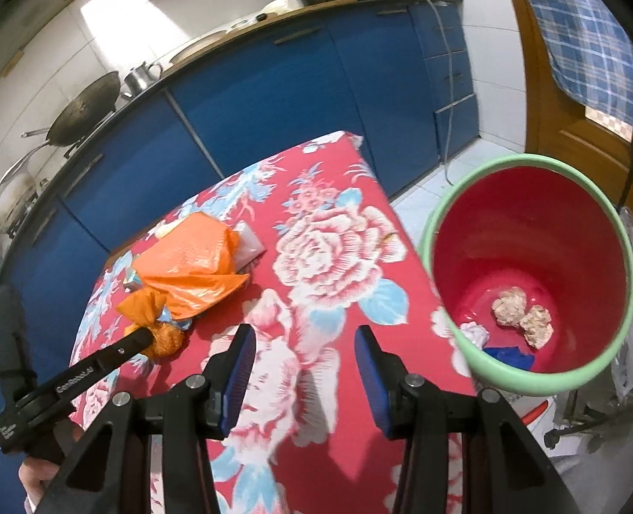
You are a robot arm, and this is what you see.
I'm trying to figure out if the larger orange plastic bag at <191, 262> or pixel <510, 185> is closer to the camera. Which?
larger orange plastic bag at <191, 262>
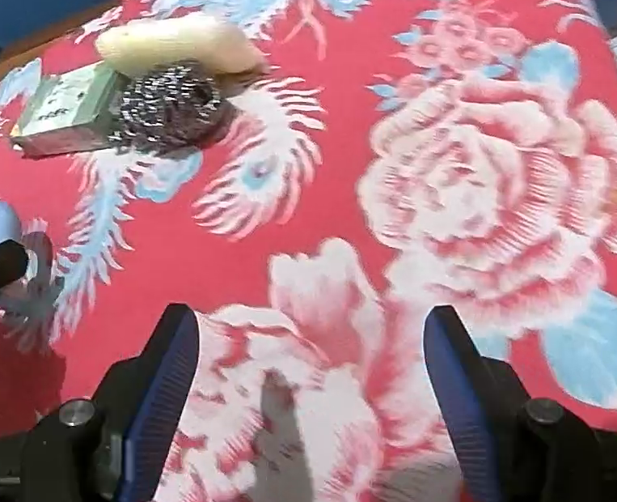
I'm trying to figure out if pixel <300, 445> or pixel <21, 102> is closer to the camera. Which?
pixel <300, 445>
